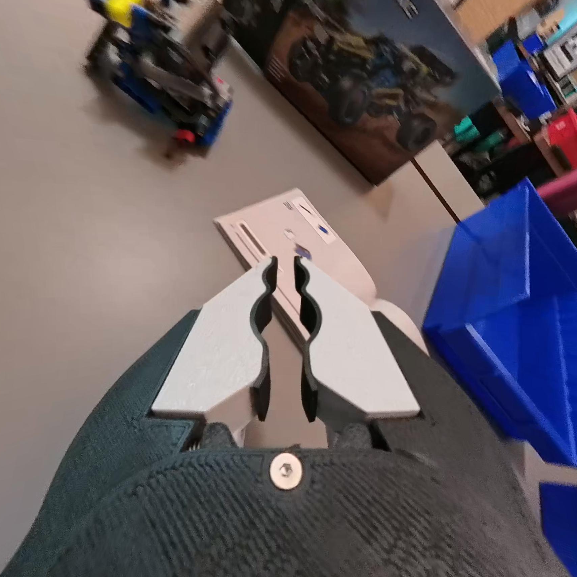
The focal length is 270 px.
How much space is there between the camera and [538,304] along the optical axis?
455mm

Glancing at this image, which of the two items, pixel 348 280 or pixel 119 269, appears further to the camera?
pixel 348 280

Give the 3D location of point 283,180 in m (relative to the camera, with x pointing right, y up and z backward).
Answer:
(-0.005, 0.104, -0.259)

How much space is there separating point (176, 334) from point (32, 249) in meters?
0.117

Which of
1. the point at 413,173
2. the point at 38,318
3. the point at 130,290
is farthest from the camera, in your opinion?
the point at 413,173

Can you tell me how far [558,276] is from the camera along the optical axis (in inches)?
16.99

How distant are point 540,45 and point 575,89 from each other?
2.143m

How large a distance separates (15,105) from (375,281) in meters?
0.302

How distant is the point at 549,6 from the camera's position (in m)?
1.044

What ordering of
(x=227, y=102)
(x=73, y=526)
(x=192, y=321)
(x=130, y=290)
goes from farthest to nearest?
(x=227, y=102)
(x=130, y=290)
(x=192, y=321)
(x=73, y=526)

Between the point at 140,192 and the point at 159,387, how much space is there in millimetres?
157

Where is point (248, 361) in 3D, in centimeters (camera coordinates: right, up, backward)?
(-1.1, -2.0, -7.6)

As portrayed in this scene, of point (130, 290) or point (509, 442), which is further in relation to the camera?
point (509, 442)

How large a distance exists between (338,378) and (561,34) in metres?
2.831

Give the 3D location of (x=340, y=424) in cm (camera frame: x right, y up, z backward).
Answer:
(1.3, -3.5, -7.1)

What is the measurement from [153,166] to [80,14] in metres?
0.132

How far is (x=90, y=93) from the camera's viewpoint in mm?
182

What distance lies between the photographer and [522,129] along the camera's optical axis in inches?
47.87

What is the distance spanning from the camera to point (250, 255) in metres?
0.208

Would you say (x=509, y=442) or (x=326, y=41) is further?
(x=509, y=442)

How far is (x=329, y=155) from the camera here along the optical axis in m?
0.318

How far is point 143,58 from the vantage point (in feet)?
0.546

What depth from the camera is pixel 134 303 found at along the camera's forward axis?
0.157 metres
